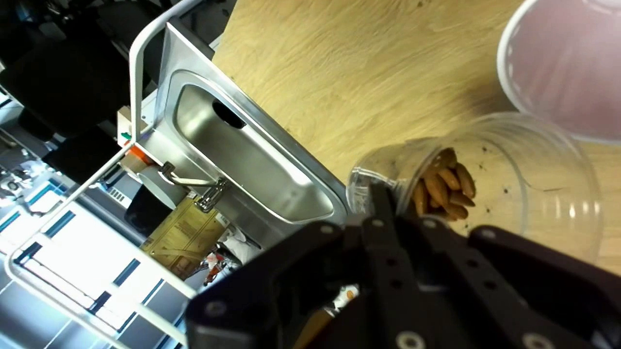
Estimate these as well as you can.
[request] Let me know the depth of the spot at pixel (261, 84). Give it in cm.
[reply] 50.9 cm
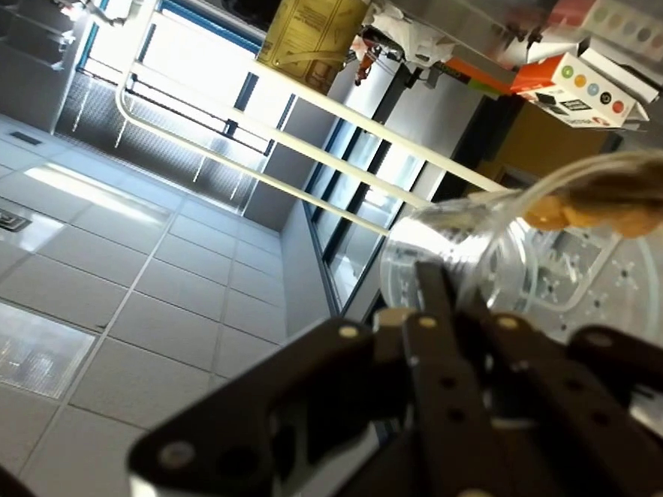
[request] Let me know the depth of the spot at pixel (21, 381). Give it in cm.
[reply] 245.2 cm
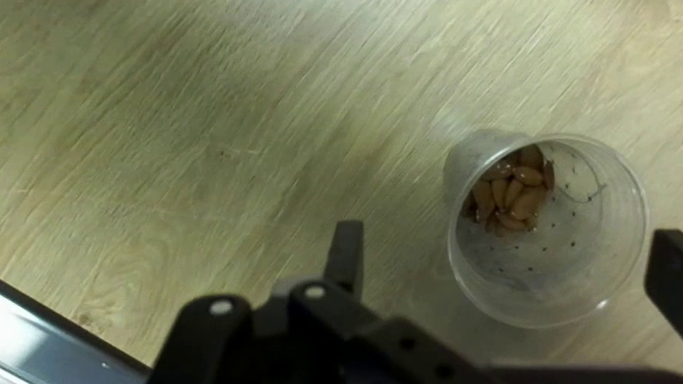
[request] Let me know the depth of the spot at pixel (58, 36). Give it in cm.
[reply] 33.9 cm
